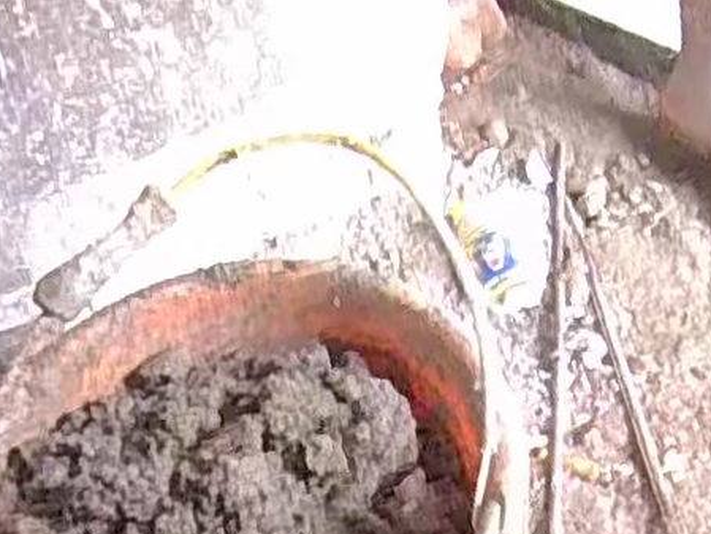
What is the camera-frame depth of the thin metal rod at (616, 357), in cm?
74.8
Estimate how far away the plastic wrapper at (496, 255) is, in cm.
81.3
